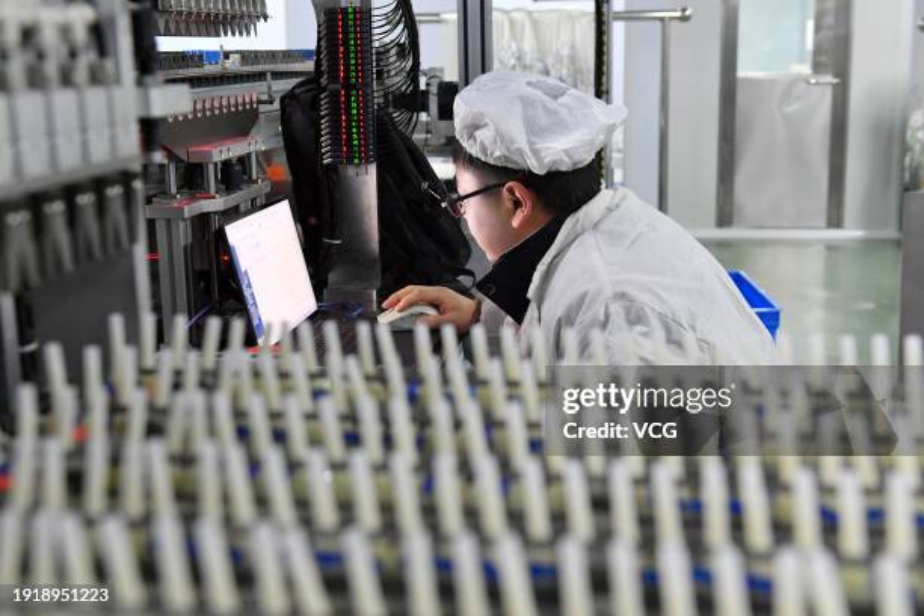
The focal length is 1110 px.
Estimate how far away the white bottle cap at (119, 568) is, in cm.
74.9
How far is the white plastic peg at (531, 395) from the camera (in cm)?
112.5
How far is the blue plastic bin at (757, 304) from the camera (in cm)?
307.8
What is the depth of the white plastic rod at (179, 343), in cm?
128.4
